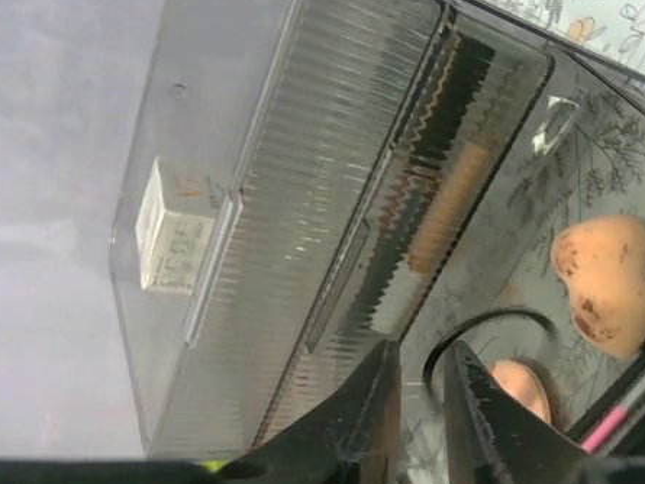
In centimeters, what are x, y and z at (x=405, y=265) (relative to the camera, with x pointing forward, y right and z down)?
(27.6, 3.7, 1.1)

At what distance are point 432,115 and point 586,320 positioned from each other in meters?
0.098

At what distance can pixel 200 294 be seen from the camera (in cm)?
24.7

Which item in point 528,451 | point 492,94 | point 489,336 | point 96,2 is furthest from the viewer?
point 96,2

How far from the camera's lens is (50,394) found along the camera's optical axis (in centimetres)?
58.4

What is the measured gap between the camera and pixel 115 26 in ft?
1.734

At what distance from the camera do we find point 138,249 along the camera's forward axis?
0.389m

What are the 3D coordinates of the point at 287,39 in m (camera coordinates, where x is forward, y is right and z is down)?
(0.206, -0.010, -0.064)

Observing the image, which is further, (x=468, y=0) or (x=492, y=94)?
(x=492, y=94)

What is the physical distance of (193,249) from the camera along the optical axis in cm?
35.5

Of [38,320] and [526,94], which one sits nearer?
[526,94]

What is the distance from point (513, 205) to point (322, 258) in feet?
0.408

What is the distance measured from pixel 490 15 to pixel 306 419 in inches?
6.79

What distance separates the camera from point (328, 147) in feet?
0.760

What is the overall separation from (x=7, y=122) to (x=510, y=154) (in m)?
0.413

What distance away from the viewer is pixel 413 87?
227 mm

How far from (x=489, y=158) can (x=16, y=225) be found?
42.1 cm

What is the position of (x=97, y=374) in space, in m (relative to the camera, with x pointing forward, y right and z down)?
(0.594, -0.198, 0.120)

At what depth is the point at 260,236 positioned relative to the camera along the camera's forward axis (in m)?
0.244

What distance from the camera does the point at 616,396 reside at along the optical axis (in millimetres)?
240

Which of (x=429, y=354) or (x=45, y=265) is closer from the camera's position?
(x=429, y=354)

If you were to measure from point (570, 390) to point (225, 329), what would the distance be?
15.7 cm

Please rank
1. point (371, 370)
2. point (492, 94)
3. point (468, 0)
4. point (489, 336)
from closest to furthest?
point (371, 370) < point (468, 0) < point (492, 94) < point (489, 336)
